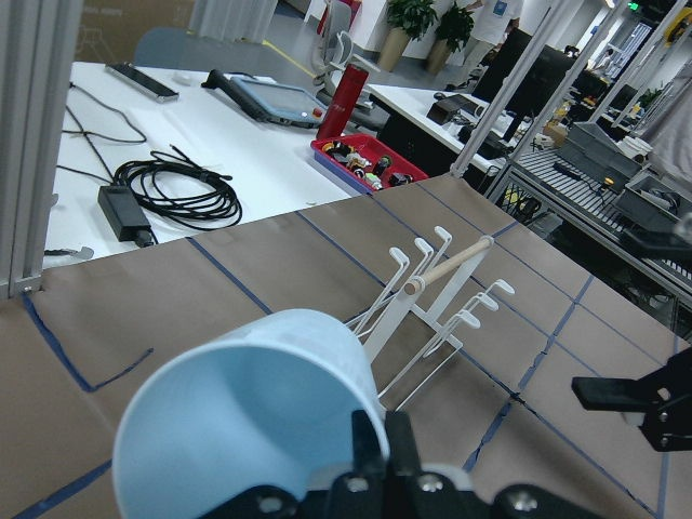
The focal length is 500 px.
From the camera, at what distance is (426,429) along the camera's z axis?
2.050 feet

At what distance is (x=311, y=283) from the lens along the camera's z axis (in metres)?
0.756

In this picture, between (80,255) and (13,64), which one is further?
(80,255)

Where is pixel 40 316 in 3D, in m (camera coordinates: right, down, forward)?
(-0.312, 0.055, 0.506)

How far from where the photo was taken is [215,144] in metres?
1.134

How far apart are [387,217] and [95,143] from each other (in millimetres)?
581

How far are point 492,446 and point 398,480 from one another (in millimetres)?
591

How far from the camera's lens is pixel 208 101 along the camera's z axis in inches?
51.08

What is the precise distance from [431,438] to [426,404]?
0.052 metres

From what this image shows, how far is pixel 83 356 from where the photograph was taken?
0.495 meters

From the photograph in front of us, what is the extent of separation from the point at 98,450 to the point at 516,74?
1.212 metres

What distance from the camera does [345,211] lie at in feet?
3.251

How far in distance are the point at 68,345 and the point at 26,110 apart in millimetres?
227

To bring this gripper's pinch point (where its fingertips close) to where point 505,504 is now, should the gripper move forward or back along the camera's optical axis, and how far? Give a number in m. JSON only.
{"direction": "back", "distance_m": 0.056}

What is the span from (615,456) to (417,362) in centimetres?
33.6

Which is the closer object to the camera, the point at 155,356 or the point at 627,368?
the point at 155,356

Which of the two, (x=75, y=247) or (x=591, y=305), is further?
(x=591, y=305)

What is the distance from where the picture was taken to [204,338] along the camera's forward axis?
1.906ft

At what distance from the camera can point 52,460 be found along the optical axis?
16.13 inches

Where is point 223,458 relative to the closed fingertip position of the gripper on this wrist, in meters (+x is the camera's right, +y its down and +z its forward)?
(-0.057, 0.013, 0.020)

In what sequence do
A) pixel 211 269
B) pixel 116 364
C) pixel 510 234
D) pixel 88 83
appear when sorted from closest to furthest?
1. pixel 116 364
2. pixel 211 269
3. pixel 88 83
4. pixel 510 234

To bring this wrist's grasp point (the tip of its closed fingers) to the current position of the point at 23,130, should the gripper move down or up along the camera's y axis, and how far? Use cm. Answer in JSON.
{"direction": "up", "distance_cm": 16.4}

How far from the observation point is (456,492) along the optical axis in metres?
0.111

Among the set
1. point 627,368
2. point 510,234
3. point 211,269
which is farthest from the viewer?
point 510,234

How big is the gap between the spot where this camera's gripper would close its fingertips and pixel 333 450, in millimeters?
39

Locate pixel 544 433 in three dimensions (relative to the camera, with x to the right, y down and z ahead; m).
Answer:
(0.281, 0.246, 0.720)

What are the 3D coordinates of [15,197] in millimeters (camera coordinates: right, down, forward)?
(-292, -57, 439)
